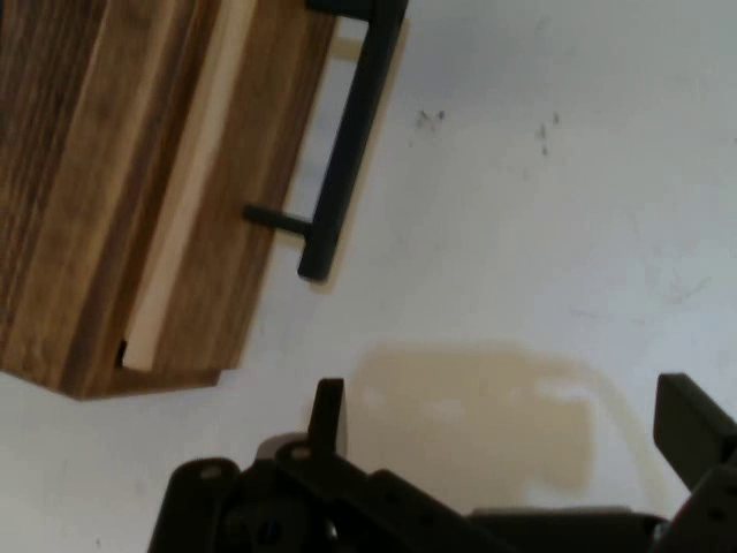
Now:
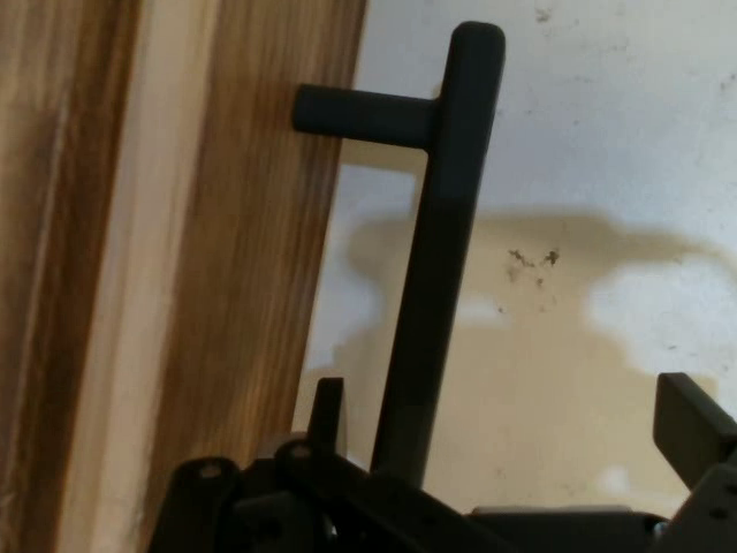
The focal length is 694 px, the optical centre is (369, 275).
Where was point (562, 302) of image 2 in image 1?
[443, 139]
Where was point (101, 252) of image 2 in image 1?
[215, 23]
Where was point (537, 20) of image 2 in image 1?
out of view
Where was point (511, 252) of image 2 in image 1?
[419, 111]
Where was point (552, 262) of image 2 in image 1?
[440, 117]
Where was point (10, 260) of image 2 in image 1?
[181, 14]
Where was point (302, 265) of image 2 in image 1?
[300, 99]
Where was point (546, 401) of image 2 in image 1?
[428, 193]
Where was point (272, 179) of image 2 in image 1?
[291, 29]
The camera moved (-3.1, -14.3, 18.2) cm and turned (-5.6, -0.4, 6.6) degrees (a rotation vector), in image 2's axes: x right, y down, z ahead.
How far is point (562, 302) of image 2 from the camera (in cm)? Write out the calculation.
Same point in image 1: (443, 139)
Lens distortion: small
With the camera's turn undone = (443, 139) rotated by (5.6, 0.4, -6.6) degrees = (429, 59)
Disparity in y = 59 - 302 = -243 px
Pixels from centre = 59 - 275 = -216 px
Depth = (focal length × move down - pixels from centre × move ahead) / disparity = (694 × (-14.3) - (-216) × 18.2) / (-243) = (-9924.2 - (-3931.2)) / (-243) = -5993 / (-243) = 24.7 cm
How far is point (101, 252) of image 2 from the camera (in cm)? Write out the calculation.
Same point in image 1: (215, 23)
Lens distortion: small
With the camera's turn undone = (215, 23) rotated by (5.6, 0.4, -6.6) degrees = (181, -36)
Disparity in y = -36 - 252 = -288 px
Pixels from centre = -36 - 275 = -311 px
Depth = (focal length × move down - pixels from centre × move ahead) / disparity = (694 × (-14.3) - (-311) × 18.2) / (-288) = (-9924.2 - (-5660.2)) / (-288) = -4264 / (-288) = 14.8 cm
